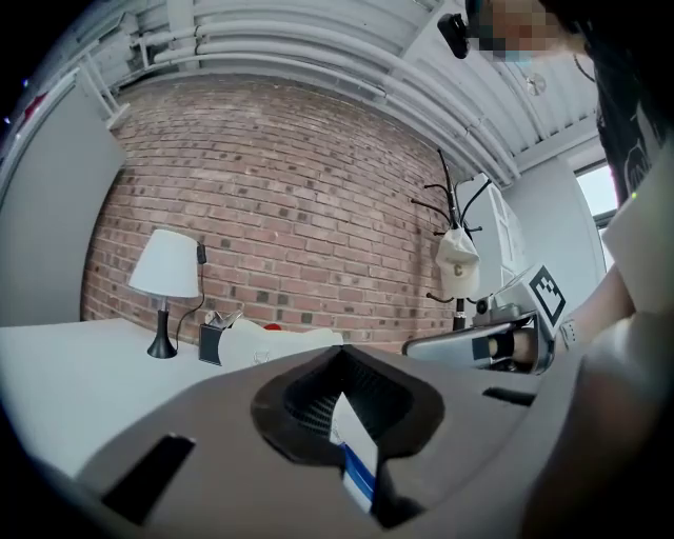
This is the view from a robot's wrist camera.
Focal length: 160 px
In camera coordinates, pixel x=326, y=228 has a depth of 26.9 inches.
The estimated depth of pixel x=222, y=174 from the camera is 21.9 inches.
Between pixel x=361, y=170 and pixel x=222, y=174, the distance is 27.6 inches.
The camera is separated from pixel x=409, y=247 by 32.5 inches.
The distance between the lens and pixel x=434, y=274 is 34.2 inches.
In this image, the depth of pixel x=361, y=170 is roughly 31.3 inches.
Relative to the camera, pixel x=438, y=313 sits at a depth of 33.3 inches.
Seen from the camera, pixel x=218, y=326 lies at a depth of 16.0 inches.
